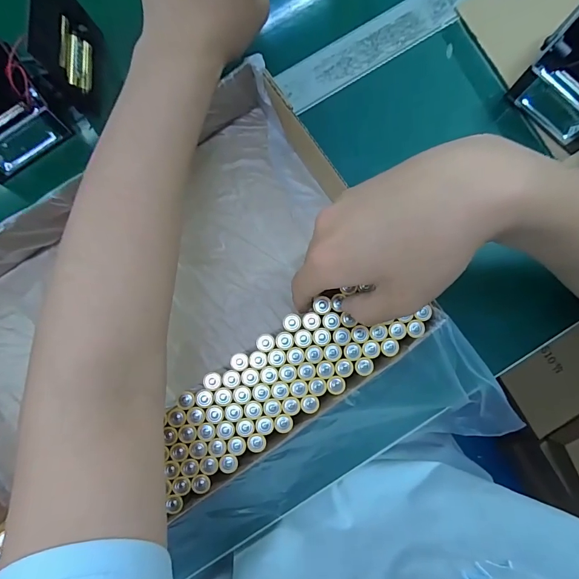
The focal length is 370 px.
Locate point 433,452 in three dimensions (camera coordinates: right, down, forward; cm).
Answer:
(16.4, 18.5, 40.1)

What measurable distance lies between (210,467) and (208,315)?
0.412 feet

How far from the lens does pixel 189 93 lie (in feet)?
0.87

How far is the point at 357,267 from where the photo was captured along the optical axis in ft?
0.68

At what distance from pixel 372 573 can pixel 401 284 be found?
22.7cm

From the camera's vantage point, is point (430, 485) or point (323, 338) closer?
point (323, 338)

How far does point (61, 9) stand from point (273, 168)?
212 millimetres

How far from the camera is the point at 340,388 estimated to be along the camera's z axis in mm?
273

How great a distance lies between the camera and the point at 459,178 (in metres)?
0.18

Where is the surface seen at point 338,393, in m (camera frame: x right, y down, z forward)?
(0.038, 0.080, 0.273)

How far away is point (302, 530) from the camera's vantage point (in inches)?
12.65

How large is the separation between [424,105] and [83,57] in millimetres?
317

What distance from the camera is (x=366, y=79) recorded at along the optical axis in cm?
36.5

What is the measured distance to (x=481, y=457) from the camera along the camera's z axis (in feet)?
3.32

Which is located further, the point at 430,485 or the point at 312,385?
the point at 430,485

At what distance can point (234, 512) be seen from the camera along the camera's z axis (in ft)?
0.97

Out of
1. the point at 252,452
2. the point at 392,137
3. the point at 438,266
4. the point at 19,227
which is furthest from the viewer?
the point at 392,137

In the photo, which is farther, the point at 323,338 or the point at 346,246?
the point at 323,338

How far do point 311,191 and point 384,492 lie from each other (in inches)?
11.28

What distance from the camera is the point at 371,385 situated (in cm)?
27.2

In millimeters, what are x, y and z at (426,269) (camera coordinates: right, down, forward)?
(73, -10, 196)

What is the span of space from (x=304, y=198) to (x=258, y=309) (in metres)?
0.11

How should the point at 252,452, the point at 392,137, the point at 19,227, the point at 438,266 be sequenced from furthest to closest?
the point at 392,137
the point at 19,227
the point at 252,452
the point at 438,266
